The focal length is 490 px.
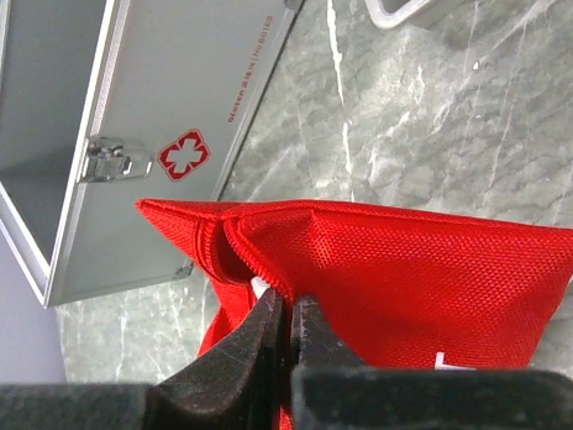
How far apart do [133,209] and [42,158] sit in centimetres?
16.4

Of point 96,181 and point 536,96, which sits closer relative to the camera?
point 536,96

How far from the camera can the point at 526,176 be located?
0.23 m

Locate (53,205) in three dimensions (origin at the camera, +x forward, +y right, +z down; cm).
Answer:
(41.6, -19.5, -0.7)

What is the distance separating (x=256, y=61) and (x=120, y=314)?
0.33 metres

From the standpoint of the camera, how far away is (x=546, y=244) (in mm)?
138

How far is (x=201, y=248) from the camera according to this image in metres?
0.15

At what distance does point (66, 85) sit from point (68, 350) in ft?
1.21

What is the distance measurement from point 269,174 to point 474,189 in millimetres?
149

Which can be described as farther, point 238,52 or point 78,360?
point 78,360

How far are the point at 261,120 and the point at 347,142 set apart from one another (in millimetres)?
78

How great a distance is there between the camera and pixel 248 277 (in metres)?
0.16

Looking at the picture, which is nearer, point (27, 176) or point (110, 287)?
point (110, 287)

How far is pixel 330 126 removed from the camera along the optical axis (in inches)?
12.05

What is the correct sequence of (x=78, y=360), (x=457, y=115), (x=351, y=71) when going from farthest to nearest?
(x=78, y=360) → (x=351, y=71) → (x=457, y=115)

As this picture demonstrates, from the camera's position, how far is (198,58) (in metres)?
0.29

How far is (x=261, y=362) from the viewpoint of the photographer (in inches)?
3.53

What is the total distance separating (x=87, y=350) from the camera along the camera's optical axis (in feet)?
1.95

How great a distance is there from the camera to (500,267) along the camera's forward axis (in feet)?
0.46

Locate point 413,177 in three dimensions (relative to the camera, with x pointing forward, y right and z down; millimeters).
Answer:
(268, 70, -21)

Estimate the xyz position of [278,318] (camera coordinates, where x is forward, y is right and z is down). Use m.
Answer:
(0.120, -0.002, 0.026)

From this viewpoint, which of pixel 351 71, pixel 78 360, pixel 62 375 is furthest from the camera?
pixel 62 375

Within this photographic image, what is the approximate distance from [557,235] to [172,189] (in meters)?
0.26
